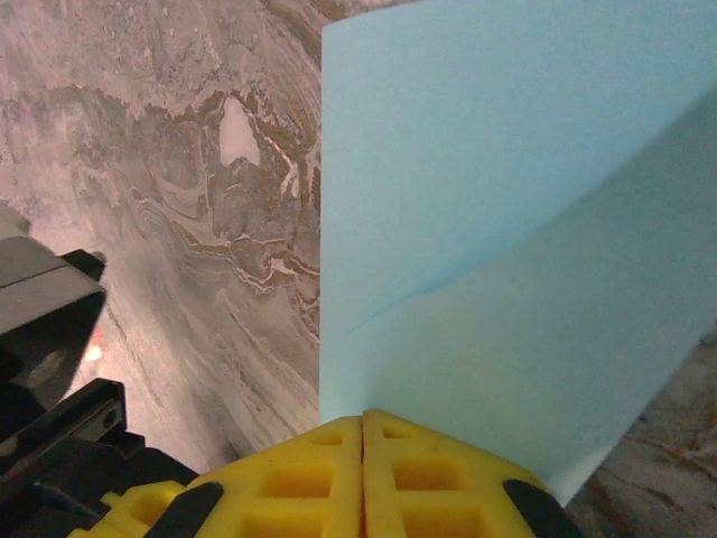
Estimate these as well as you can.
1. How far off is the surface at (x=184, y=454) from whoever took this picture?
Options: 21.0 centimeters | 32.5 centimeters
21.0 centimeters
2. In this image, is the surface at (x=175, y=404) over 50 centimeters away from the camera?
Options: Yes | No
No
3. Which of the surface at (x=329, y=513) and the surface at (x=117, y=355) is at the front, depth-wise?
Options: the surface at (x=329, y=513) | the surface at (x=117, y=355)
the surface at (x=329, y=513)
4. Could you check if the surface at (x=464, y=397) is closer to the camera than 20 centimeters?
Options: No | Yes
Yes
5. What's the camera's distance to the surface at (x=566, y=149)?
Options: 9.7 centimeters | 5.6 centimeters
5.6 centimeters
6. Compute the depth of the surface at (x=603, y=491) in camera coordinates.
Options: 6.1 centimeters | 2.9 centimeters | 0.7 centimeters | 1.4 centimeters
6.1 centimeters
